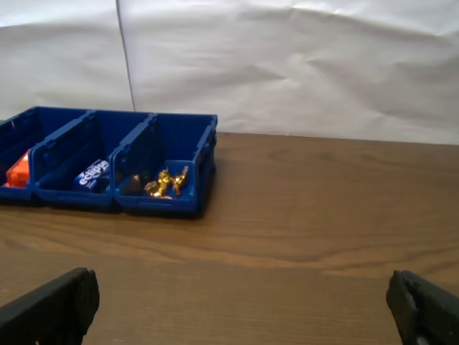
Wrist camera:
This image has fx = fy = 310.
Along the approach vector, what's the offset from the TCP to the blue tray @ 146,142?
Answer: 32.6 centimetres.
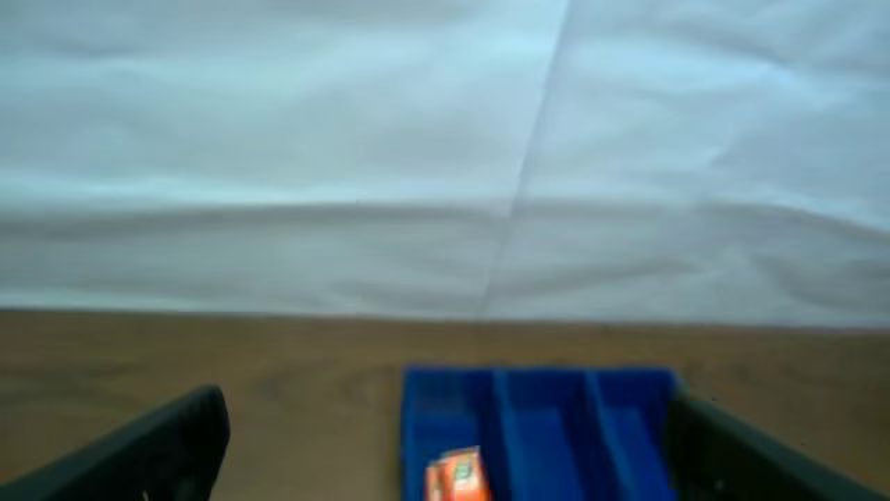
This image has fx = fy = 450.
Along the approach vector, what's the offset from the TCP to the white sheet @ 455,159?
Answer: 35.1 centimetres.
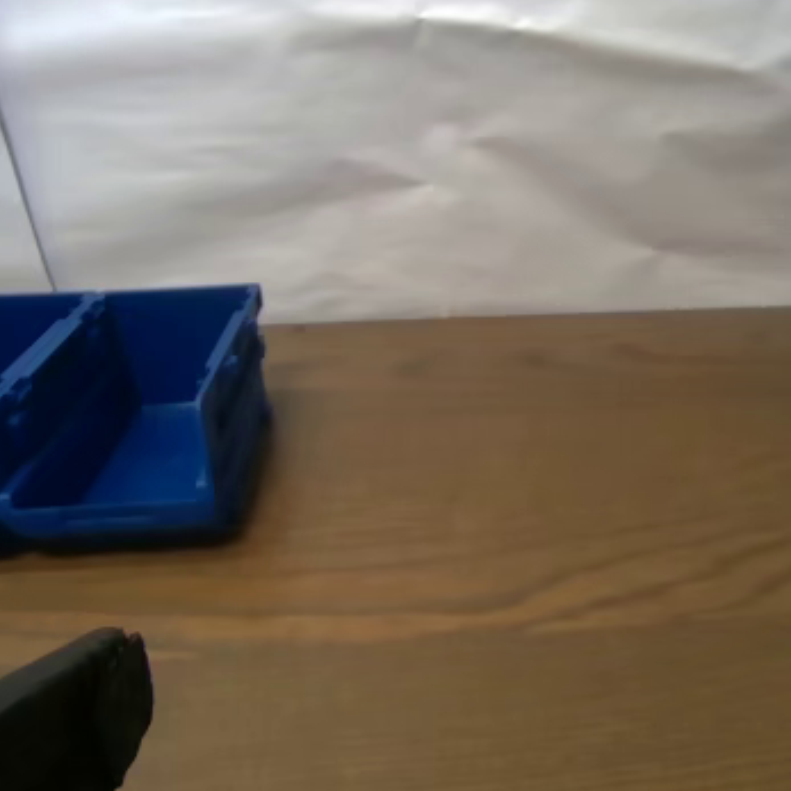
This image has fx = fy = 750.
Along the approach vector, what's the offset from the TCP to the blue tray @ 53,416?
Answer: 25.1 centimetres.
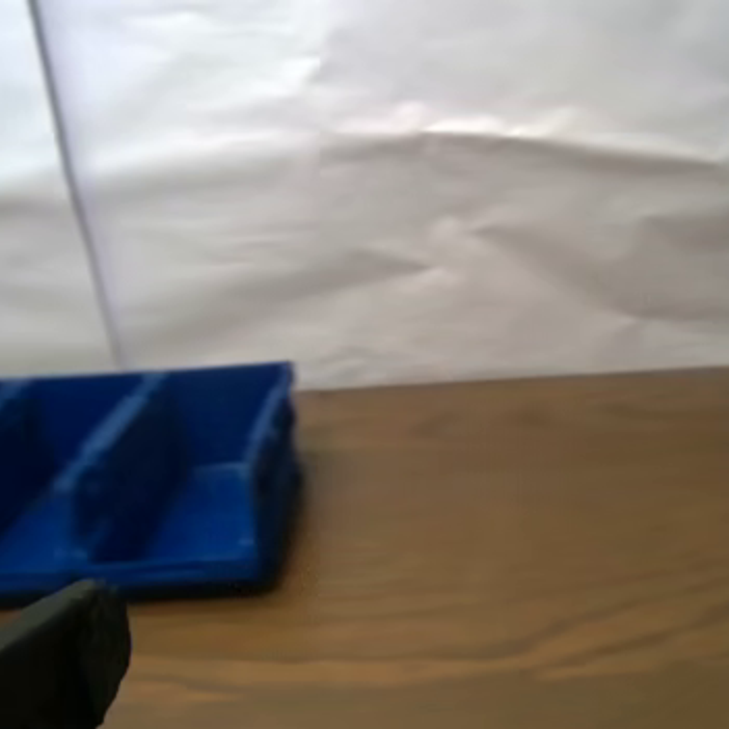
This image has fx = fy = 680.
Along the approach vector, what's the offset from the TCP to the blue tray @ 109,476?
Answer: 23.6 centimetres.
